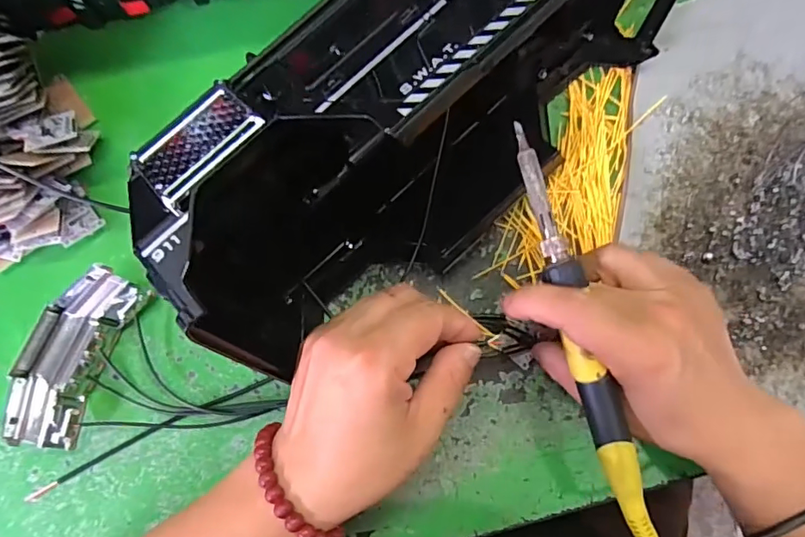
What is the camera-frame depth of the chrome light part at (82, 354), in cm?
27.9
